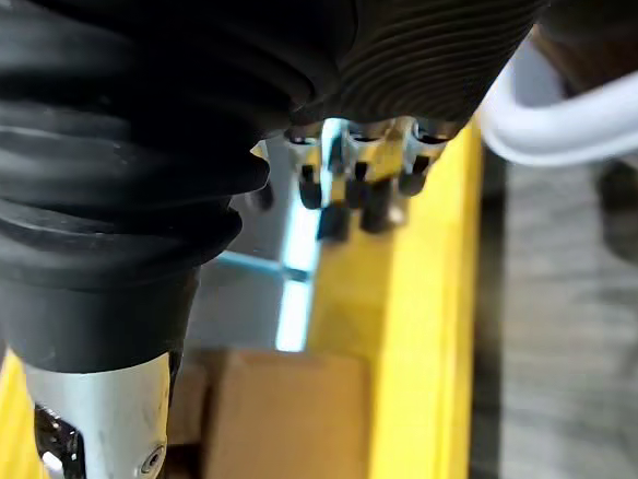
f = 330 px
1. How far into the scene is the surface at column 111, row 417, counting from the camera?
about 2.3 in
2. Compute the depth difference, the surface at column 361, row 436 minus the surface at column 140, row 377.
about 21.5 in
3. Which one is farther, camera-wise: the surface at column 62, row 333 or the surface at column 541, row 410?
the surface at column 541, row 410
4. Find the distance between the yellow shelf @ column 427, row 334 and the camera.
about 21.4 in
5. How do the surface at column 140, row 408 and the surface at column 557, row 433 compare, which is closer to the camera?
the surface at column 140, row 408
